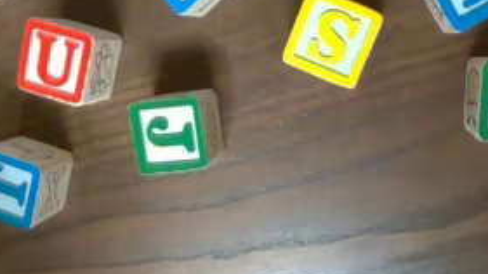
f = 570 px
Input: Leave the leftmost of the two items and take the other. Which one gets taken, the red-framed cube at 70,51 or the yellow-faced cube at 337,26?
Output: the yellow-faced cube
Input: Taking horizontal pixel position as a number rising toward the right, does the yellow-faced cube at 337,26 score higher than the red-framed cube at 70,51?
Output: yes
